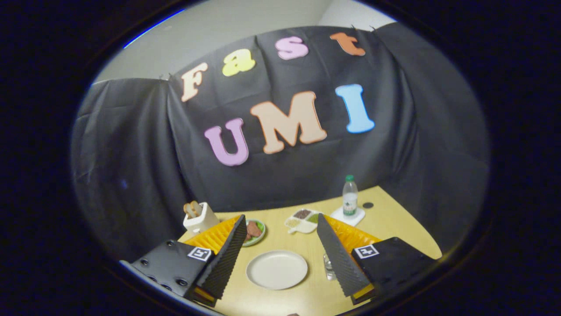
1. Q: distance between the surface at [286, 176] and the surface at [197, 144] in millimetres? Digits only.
596
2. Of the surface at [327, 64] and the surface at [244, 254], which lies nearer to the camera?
surface at [244, 254]
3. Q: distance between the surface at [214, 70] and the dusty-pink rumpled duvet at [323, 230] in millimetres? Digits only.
Can't see any dusty-pink rumpled duvet
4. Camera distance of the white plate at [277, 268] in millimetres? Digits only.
354
